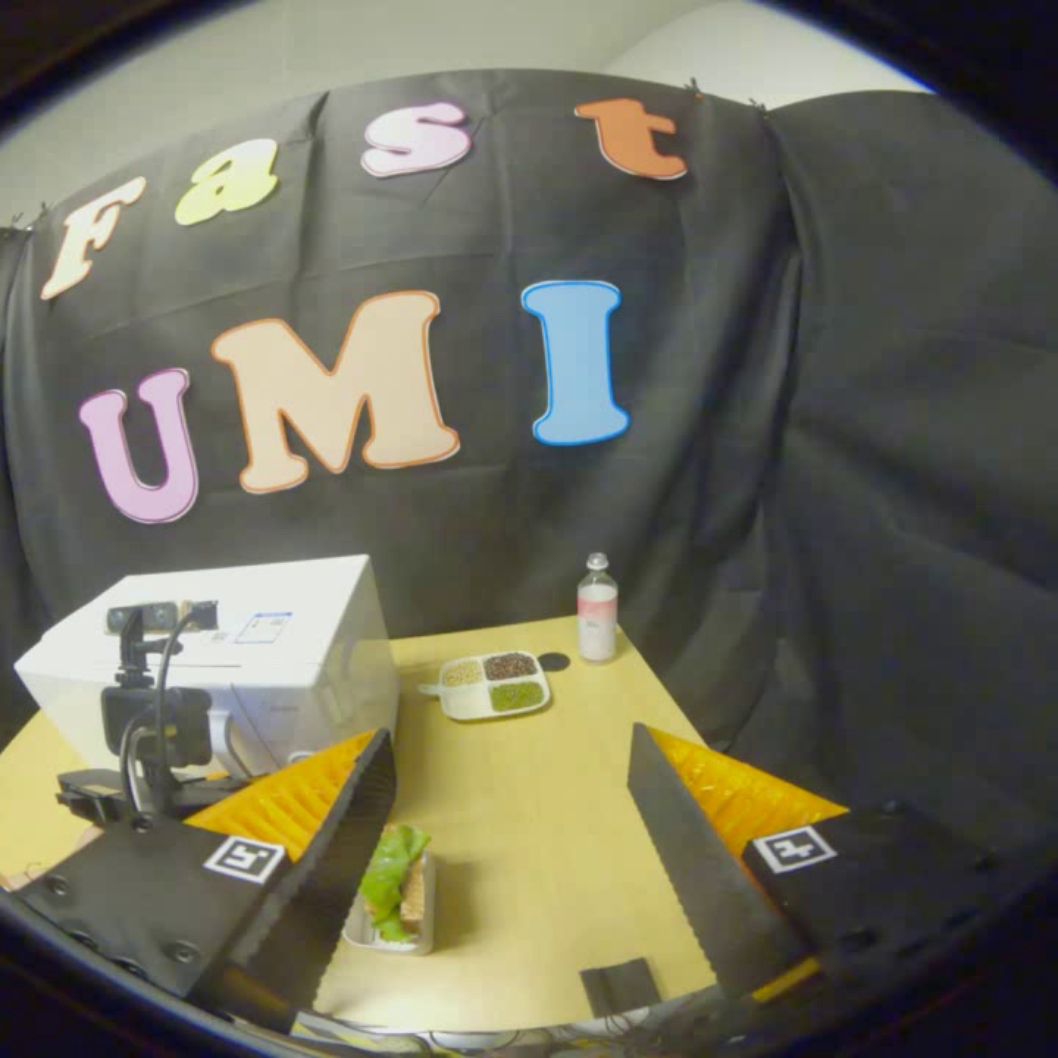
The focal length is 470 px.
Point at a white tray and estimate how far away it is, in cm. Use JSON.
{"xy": [469, 695], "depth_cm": 64.0}
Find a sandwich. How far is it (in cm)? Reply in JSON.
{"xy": [397, 869], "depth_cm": 25.5}
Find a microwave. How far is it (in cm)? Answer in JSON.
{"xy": [287, 659], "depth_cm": 36.0}
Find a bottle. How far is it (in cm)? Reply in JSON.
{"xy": [594, 589], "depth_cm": 65.5}
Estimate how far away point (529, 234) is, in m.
0.597
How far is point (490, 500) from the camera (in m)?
0.750
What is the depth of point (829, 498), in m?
0.647
